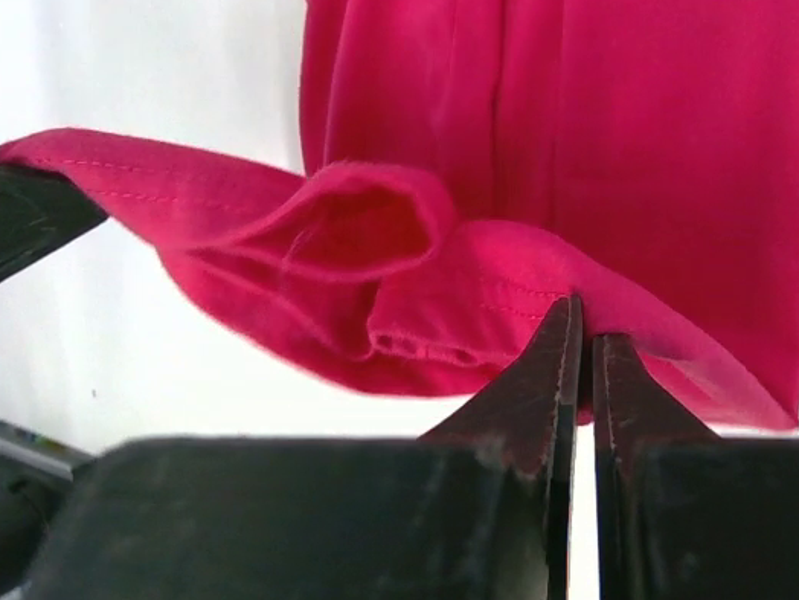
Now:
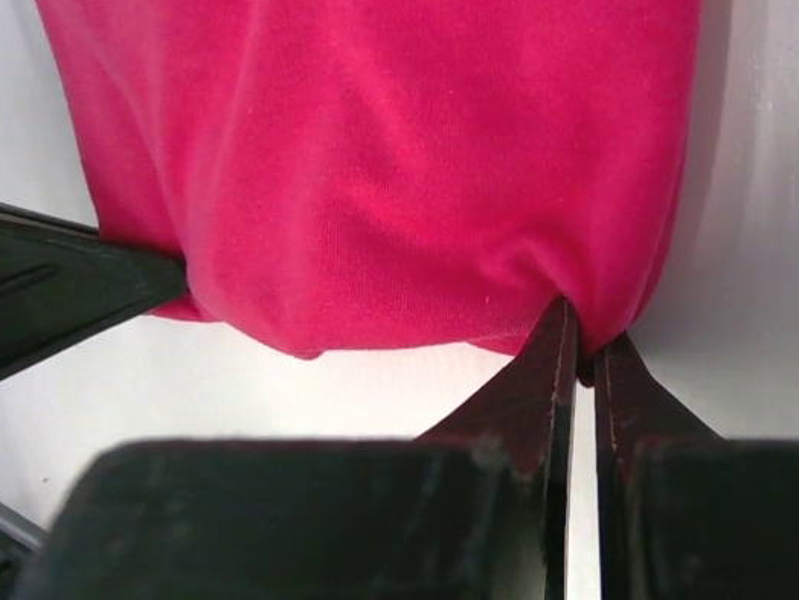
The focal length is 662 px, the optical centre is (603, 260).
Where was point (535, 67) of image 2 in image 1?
[734, 35]
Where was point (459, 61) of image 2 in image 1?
[678, 26]
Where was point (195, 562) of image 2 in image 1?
on the gripper
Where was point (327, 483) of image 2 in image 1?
on the gripper
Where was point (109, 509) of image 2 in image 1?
on the gripper
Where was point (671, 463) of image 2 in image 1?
on the gripper
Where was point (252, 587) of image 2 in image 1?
on the gripper
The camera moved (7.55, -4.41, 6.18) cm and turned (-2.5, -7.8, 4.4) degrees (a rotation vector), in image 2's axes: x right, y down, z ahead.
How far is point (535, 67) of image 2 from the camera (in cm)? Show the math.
Match in image 1: (734, 35)
Lens distortion: small
Without the rotation = (734, 35) rotated by (2.5, 7.8, -4.4) degrees = (814, -20)
Disparity in x = 814 - 535 = 279 px
Pixels from centre = 814 - 603 = 211 px
Depth = (focal length * move right - pixels from centre * move ahead) / disparity = (662 * 7.55 - 211 * 6.18) / 279 = (4998.1 - 1303.98) / 279 = 3694.12 / 279 = 13.2 cm
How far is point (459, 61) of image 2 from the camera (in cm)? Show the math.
Match in image 1: (678, 26)
Lens distortion: small
Without the rotation = (678, 26) rotated by (2.5, 7.8, -4.4) degrees = (753, -22)
Disparity in x = 753 - 459 = 294 px
Pixels from centre = 753 - 603 = 150 px
Depth = (focal length * move right - pixels from centre * move ahead) / disparity = (662 * 7.55 - 150 * 6.18) / 294 = (4998.1 - 927) / 294 = 4071.1 / 294 = 13.8 cm
